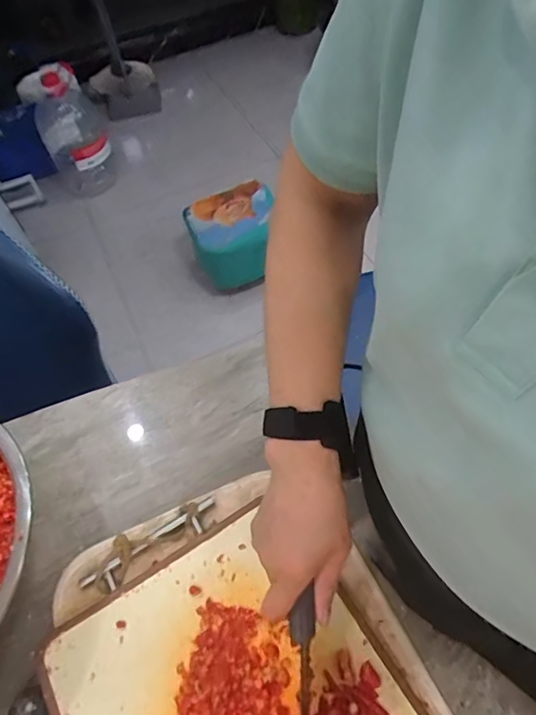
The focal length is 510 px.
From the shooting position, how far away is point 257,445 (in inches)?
22.18

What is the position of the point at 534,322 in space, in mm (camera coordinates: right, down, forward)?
(92, -12, 177)

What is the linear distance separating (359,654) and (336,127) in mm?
410

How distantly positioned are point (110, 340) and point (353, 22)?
46.40 inches

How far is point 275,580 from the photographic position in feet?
1.211

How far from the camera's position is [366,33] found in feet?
0.835

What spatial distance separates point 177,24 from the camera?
1762 millimetres

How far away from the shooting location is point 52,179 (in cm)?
157.2

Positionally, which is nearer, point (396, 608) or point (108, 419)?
point (396, 608)

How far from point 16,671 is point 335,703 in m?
0.292

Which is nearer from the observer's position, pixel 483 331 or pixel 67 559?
pixel 483 331

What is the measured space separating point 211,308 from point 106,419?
87.3cm

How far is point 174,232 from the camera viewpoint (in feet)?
5.069

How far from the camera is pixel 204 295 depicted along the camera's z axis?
142.8 cm

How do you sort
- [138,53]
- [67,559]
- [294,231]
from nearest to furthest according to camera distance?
[294,231] → [67,559] → [138,53]

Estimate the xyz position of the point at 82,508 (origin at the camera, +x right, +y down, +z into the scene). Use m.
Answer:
(-0.197, 0.160, 0.542)

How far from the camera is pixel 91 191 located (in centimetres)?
159.0

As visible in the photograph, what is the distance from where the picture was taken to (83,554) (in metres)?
0.508

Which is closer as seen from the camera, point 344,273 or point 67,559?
point 344,273

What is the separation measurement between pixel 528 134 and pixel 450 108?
3.4 centimetres

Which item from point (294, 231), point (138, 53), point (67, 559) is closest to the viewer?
point (294, 231)

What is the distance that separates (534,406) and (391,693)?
350 mm

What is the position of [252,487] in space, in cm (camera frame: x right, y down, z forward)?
(-1.6, 13.6, 53.6)
